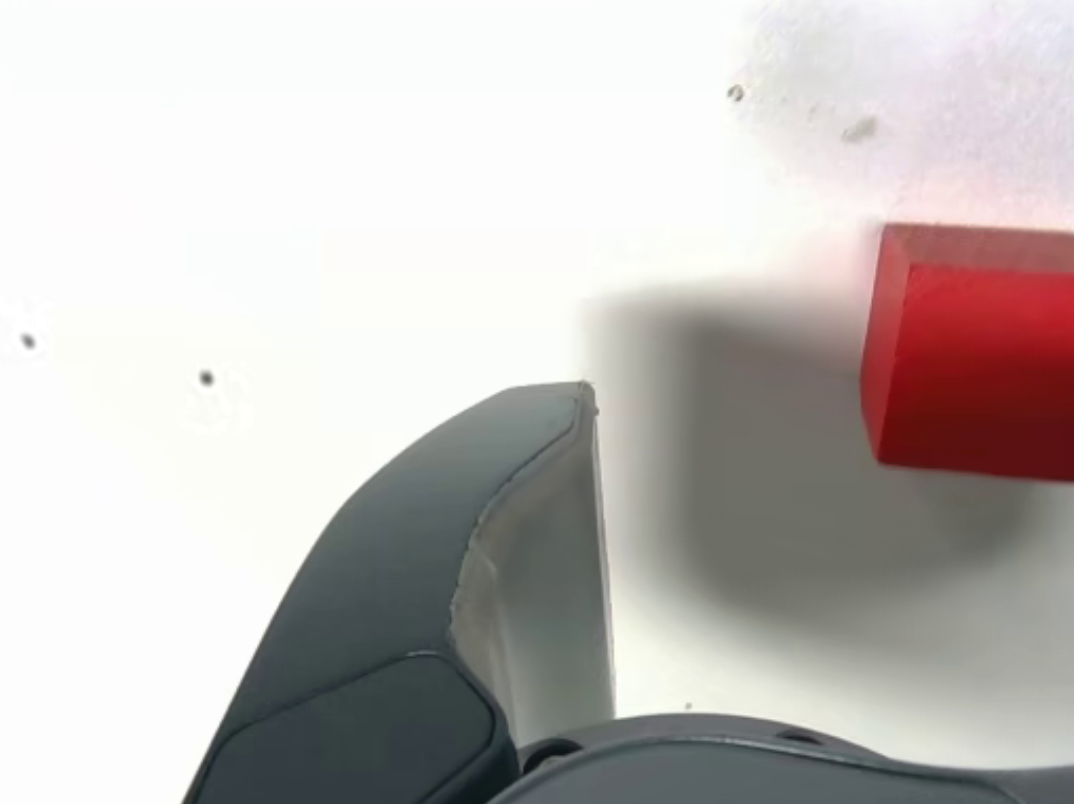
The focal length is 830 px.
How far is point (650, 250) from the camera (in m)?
0.19
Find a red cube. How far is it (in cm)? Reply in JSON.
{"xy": [1003, 349], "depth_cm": 14.7}
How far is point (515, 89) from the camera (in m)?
0.18
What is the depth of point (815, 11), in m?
0.17
